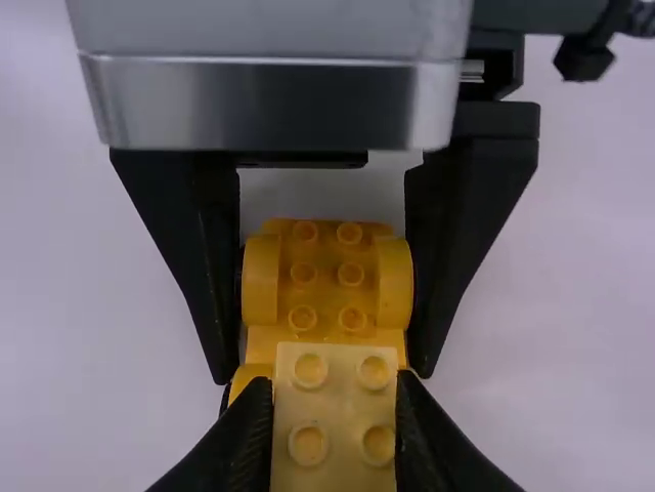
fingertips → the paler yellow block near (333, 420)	0.006 m.
